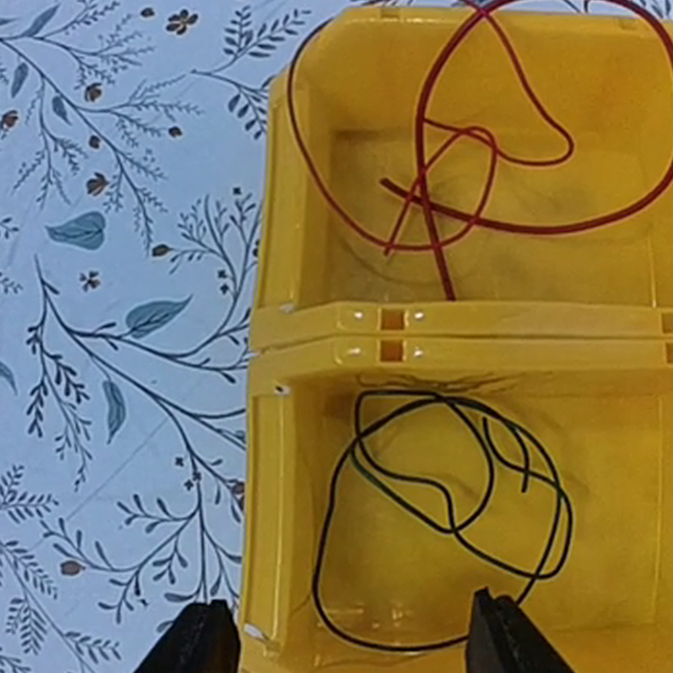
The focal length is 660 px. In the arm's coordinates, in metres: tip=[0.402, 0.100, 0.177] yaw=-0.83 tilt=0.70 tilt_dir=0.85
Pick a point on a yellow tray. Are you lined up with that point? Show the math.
Yellow tray: at (666, 274)
Spot straight below the gripper: (383, 527)
Gap right in the picture ≈ 0.120 m
Gap up in the picture ≈ 0.095 m
Picture right, in the arm's axes = (cos(yaw), sin(yaw)) = (cos(-0.83), sin(-0.83)) = (0.675, -0.738)
Picture up, in the arm's axes = (-sin(yaw), cos(yaw)) = (0.738, 0.675)
Move = gap right * picture right + gap up * picture up = 0.120 * (0.675, -0.738) + 0.095 * (0.738, 0.675) = (0.151, -0.024) m
New position = tip + move = (0.402, 0.100) + (0.151, -0.024) = (0.553, 0.076) m
Distance to move = sqrt(0.151^2 + (-0.024)^2) = 0.153 m
Lined up (within 0.02 m)? 0.153 >= 0.02, so no
